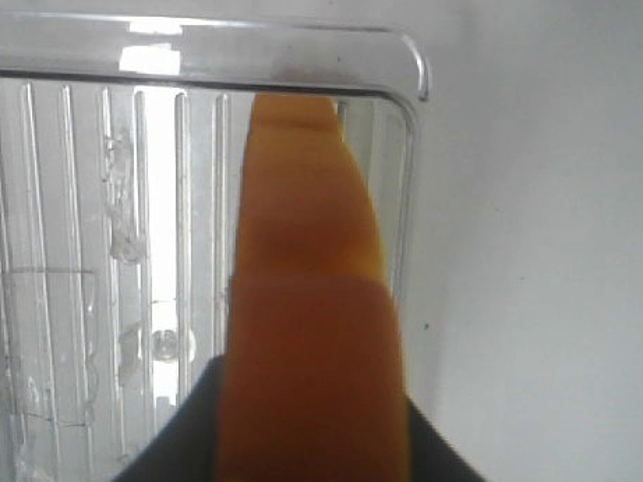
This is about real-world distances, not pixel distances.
Say how far point (169, 400) is from point (518, 372).
108 millimeters.
Estimate how far from the lens point (169, 400) is.
222 millimeters.
what is distance of point (257, 463) to the camera
71 millimeters.
is point (589, 453) further away than 100 millimeters from cam
Answer yes or no.
Yes.
Let me know the depth of point (518, 372).
214 millimeters.
Depth of point (470, 275) from the viewer?
205 millimeters.
Say how far point (257, 463) is from point (345, 127).
132 millimeters.
How far into the scene is point (345, 127), counting from the camera?
191 millimeters.
